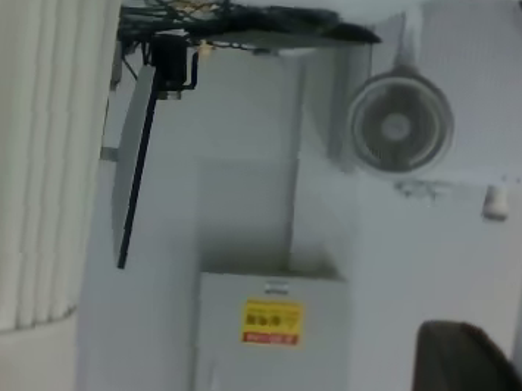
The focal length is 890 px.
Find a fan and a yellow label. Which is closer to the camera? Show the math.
Fan: pixel (399, 124), depth ≈ 313.3 cm
Yellow label: pixel (271, 322), depth ≈ 357.1 cm
Depths: 313.3 < 357.1
Closer: fan
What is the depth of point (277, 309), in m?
3.571
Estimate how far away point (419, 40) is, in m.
3.333
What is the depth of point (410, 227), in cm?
355.7
